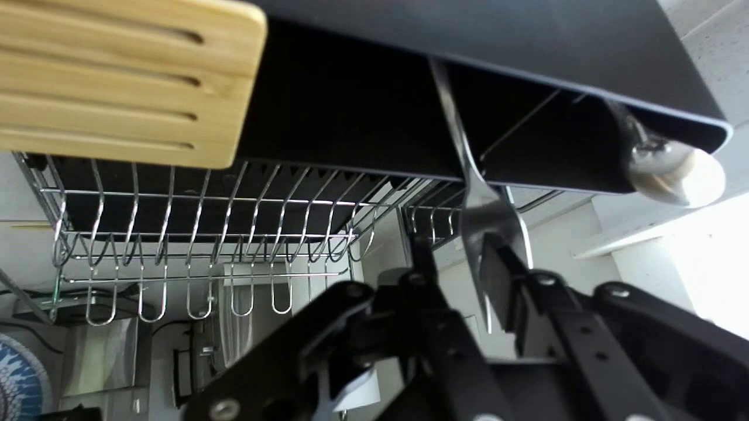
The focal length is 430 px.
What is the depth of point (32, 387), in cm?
99.4
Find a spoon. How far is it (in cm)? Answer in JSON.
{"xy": [675, 172], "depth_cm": 19.5}
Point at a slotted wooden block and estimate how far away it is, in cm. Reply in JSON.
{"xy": [129, 76], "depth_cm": 9.4}
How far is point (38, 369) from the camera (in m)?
0.997
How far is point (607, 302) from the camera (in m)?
0.117
